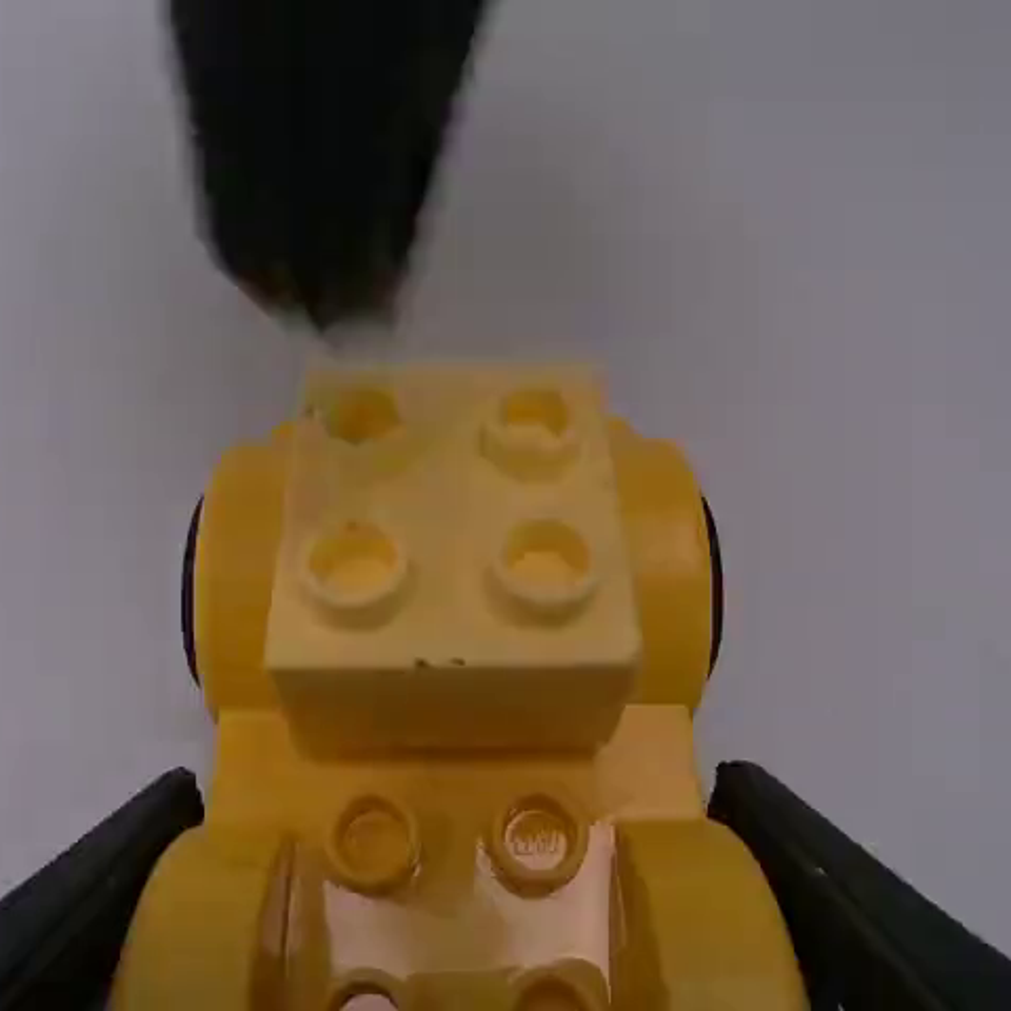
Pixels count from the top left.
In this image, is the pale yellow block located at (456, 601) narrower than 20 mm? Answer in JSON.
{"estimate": false}
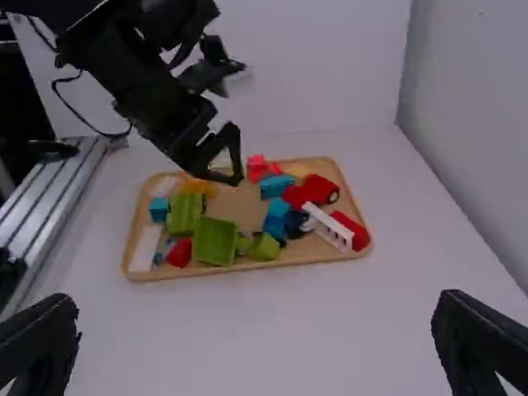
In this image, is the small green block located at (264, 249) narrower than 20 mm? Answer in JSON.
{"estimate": false}
